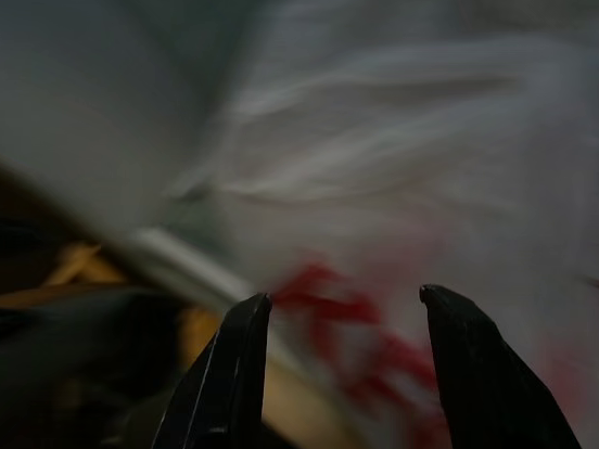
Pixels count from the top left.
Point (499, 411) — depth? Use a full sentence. From the lens, point (499, 411) is about 2.8 inches away.
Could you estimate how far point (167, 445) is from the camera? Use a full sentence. Point (167, 445) lies at roughly 2.6 inches from the camera.
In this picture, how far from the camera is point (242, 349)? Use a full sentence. Point (242, 349) is at a depth of 3.3 inches.
